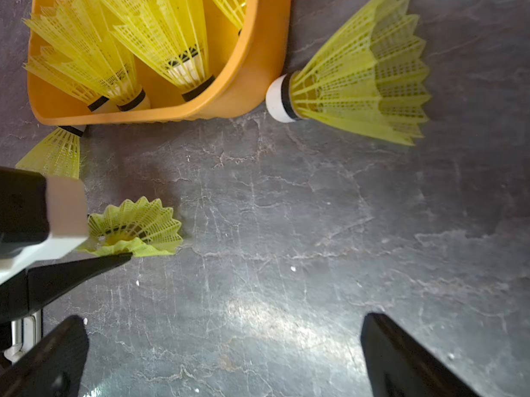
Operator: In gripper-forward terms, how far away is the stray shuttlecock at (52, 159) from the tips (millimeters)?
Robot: Looks like 207 mm.
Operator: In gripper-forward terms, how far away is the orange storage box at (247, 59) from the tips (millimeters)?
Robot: Looks like 86 mm.
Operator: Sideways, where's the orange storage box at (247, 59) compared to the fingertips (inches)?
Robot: Something like 0.4 in to the right.
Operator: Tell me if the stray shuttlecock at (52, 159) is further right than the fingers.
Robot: nope
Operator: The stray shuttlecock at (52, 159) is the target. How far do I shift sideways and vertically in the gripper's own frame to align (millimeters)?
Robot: The gripper should go 178 mm to the left and 37 mm down.
